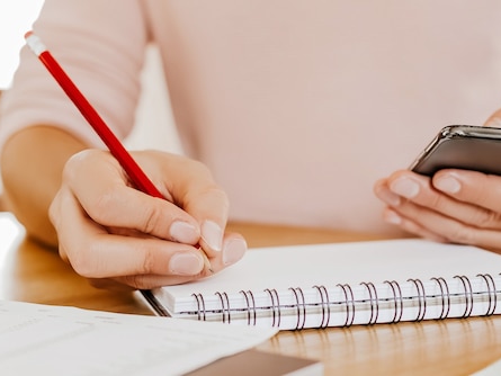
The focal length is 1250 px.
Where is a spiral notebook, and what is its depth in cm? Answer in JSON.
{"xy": [357, 286], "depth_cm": 61.3}
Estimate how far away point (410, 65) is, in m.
1.01
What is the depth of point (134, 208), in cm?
62.8
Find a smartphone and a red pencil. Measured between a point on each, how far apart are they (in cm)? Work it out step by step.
Smartphone: pixel (491, 151), depth ~ 70.5 cm
Red pencil: pixel (97, 122), depth ~ 65.2 cm
Offset across the image ~ 21.4 cm
Depth offset = 70.5 - 65.2 = 5.3 cm
Straight-line distance = sqrt(offset across the image**2 + depth offset**2) = sqrt(21.4**2 + 5.3**2) = 22.0 cm
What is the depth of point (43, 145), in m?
0.90
